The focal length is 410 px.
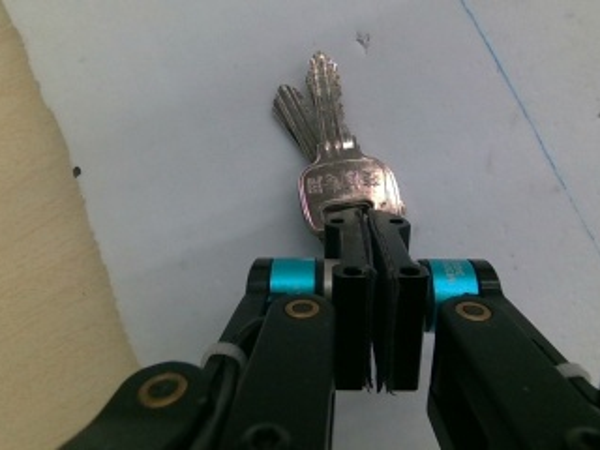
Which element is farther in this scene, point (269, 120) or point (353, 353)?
point (269, 120)

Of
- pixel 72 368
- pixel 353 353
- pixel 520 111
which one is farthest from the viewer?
pixel 72 368

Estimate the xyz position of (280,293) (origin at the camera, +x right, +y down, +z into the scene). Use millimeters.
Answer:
(-4, 14, 84)

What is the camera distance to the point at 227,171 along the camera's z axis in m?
0.123

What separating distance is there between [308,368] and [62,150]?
12.2cm

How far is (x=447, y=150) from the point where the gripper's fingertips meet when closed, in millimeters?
39

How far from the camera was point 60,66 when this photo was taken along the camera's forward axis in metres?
0.131

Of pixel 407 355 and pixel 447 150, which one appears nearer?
pixel 407 355

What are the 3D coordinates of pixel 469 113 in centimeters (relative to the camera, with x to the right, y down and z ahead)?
(5.0, -3.3, 11.6)

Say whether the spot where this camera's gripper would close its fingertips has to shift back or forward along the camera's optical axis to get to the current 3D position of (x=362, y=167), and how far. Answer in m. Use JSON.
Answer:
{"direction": "back", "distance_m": 0.018}

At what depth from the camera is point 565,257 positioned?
0.361ft

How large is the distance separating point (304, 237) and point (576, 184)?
0.261ft

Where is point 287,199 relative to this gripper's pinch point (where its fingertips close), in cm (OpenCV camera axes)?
(-2.0, -1.5, 0.8)

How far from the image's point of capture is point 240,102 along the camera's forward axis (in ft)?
0.407

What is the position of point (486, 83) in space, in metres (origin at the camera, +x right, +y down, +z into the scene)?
(0.055, -0.042, 0.116)

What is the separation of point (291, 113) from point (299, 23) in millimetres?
29

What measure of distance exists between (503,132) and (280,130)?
0.065 meters

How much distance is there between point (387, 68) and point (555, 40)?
50 millimetres

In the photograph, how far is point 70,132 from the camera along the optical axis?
0.423 ft

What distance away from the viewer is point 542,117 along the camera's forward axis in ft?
0.373

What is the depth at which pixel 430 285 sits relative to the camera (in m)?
0.080

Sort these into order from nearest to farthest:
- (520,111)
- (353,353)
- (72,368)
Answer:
(353,353) → (520,111) → (72,368)

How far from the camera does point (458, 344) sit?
2.51 inches

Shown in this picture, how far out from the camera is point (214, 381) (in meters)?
0.061

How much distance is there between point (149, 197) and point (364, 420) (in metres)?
0.090

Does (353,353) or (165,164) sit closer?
(353,353)

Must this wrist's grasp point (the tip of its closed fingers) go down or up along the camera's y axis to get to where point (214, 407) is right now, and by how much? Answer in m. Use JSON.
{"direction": "down", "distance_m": 0.018}
